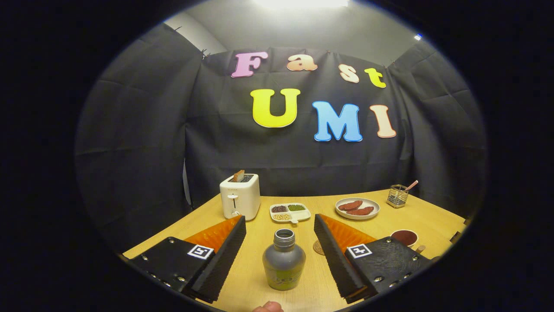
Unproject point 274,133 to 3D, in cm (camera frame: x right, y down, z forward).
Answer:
(-4.0, -19.2, 82.3)

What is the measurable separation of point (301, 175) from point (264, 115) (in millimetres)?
469

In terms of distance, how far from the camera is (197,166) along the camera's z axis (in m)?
0.795

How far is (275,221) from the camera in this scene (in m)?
0.474

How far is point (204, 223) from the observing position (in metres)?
0.420

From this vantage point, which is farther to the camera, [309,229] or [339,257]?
[309,229]

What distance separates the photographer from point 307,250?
0.297 m

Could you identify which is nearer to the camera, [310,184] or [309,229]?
[309,229]

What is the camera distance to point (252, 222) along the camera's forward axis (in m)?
0.467

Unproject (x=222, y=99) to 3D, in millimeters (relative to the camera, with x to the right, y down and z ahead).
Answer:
(-390, -466, 795)

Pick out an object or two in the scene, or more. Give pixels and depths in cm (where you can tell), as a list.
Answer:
- wooden table [259,229]: 41.6 cm
- white toaster [240,196]: 44.3 cm
- white cup [404,237]
- small grey bottle [284,260]: 14.4 cm
- round coaster [319,248]
- wire holder [397,195]

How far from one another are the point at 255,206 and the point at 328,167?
1.723 feet

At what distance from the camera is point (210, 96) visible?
0.779m

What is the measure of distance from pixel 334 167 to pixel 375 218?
0.468 m

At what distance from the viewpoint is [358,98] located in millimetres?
841

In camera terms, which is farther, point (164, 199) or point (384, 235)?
point (164, 199)

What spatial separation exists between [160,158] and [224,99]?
585mm

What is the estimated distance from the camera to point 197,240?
81mm
